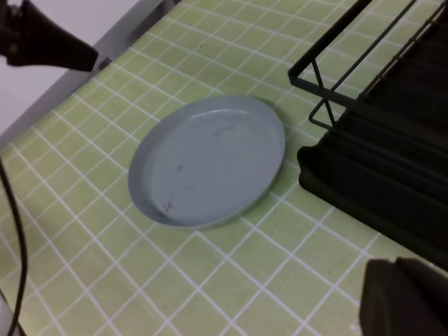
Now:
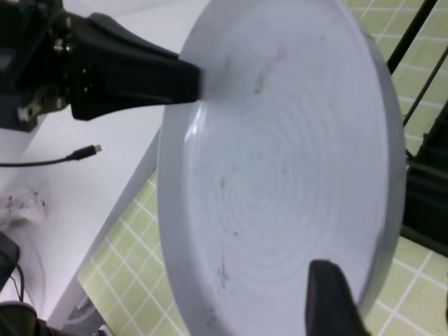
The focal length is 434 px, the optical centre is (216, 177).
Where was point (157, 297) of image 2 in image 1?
[42, 224]
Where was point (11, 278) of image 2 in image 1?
out of view
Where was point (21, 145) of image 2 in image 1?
out of view
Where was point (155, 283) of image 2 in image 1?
[43, 210]
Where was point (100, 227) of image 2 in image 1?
out of view
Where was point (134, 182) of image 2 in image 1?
[37, 108]
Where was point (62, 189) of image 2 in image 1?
out of view
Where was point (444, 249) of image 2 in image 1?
[345, 205]
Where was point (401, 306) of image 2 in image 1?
[298, 251]
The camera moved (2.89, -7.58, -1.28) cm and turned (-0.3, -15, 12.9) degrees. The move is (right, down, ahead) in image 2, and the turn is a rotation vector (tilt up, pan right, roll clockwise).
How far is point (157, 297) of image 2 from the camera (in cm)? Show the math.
Match in image 1: (42, 224)
Lens distortion: small
With the camera's turn undone = (42, 224) rotated by (0.3, 15, -12.9) degrees = (176, 242)
Disparity in y = 242 − 297 = -55 px
Pixels from centre = 242 − 177 = 65 px
Depth = (focal length × move down − pixels from centre × move ahead) / disparity = (434 × (-7.58) − 65 × (-1.28)) / (-55) = (-3289.72 − (-83.2)) / (-55) = -3206.52 / (-55) = 58.3 cm
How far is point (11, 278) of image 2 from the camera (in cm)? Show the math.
Match in image 1: out of view, so can't triangulate
Depth ≈ 87.0 cm
